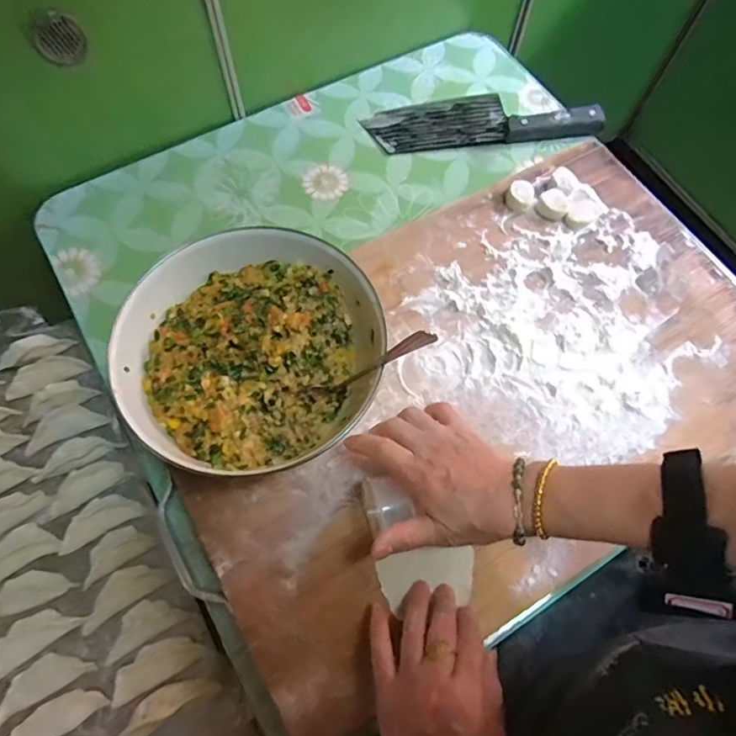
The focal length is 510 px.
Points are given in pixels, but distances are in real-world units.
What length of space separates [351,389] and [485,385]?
0.408ft

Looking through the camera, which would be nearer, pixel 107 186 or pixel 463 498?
pixel 463 498

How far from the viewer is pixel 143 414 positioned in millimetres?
375

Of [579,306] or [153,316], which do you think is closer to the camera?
[153,316]

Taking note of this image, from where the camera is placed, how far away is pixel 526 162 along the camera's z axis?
59.1 cm

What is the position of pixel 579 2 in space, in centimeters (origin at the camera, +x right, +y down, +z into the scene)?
(47.9, -82.5, 115.7)

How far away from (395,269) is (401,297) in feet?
0.107

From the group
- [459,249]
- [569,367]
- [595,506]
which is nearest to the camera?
[595,506]

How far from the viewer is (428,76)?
2.118 feet

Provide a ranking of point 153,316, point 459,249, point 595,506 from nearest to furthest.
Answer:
point 595,506
point 153,316
point 459,249

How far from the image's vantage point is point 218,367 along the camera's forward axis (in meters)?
0.387

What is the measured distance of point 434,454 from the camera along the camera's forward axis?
365mm

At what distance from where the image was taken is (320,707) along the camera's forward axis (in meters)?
0.354

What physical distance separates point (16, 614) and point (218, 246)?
34.9cm

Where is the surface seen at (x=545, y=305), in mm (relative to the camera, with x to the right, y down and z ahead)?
(173, -60, 489)

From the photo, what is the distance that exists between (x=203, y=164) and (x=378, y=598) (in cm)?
48.6

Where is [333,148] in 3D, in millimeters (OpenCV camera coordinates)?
(-39, -252, 592)

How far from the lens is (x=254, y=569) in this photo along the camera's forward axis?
381 millimetres

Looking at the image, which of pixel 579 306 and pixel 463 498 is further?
pixel 579 306

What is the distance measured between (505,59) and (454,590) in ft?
2.095

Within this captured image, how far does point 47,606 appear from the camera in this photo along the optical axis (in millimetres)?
421

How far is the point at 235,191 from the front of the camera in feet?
1.843

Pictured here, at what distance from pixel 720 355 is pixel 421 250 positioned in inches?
11.86
